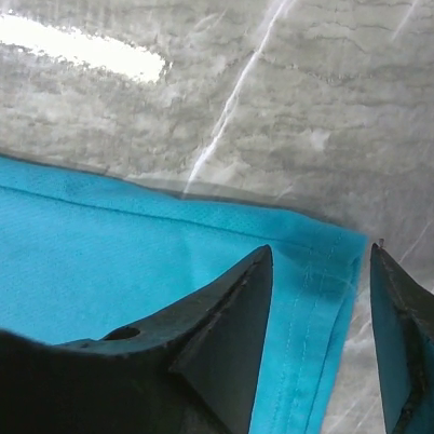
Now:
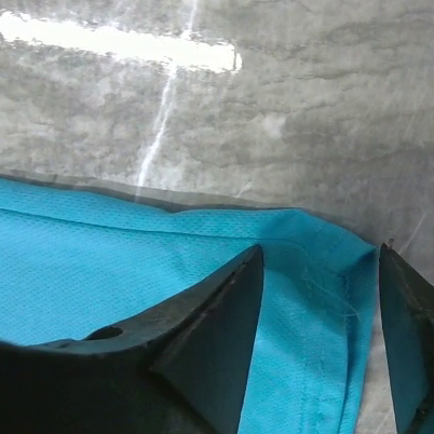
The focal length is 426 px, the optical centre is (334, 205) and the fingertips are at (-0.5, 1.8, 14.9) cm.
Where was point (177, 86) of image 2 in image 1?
[240, 98]
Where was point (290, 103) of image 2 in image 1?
[335, 122]
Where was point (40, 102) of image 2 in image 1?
[107, 97]
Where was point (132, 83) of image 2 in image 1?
[199, 91]
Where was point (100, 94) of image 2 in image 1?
[168, 97]
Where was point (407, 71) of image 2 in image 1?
[429, 107]
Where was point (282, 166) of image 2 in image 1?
[320, 175]
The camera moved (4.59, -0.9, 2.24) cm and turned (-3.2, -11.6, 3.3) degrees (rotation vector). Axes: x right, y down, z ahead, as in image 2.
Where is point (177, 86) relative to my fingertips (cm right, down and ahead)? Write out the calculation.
Same point in image 1: (240, 98)
Lens distortion: small
Corrected for the turn = (240, 98) rotated by (3.2, 11.6, -3.3) degrees = (320, 78)
Disparity in x = 320 - 177 = 143 px
Pixels from centre = 320 - 334 = -14 px
Depth = (focal length · move right - pixels from centre · move ahead) / disparity = (426 · 4.59 - (-14) · 2.24) / 143 = (1955.34 - (-31.36)) / 143 = 1986.7 / 143 = 13.9 cm
Right of the camera = (x - centre x) · depth / focal length = (177 - 334) · 13.9 / 426 = -5.1 cm
Down from the camera = (y - centre y) · depth / focal length = (86 - 205) · 13.9 / 426 = -3.9 cm
Offset = (right, down, depth) - fingertips = (-5.1, -3.9, 13.9) - (-0.5, 1.8, 14.9) = (-4.6, -5.7, -1.0) cm
Would the fingertips close on that exact spot? no
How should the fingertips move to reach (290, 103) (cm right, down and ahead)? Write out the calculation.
Same point in image 1: (335, 122)
Lens distortion: small
Corrected for the turn = (335, 122) rotated by (3.2, 11.6, -3.3) degrees = (417, 93)
Disparity in x = 417 - 290 = 127 px
Pixels from centre = 417 - 334 = 83 px
Depth = (focal length · move right - pixels from centre · move ahead) / disparity = (426 · 4.59 - 83 · 2.24) / 127 = (1955.34 - 185.92) / 127 = 1769.42 / 127 = 13.9 cm
Right of the camera = (x - centre x) · depth / focal length = (290 - 334) · 13.9 / 426 = -1.4 cm
Down from the camera = (y - centre y) · depth / focal length = (103 - 205) · 13.9 / 426 = -3.3 cm
Offset = (right, down, depth) - fingertips = (-1.4, -3.3, 13.9) - (-0.5, 1.8, 14.9) = (-0.9, -5.1, -1.0) cm
Would the fingertips close on that exact spot? no
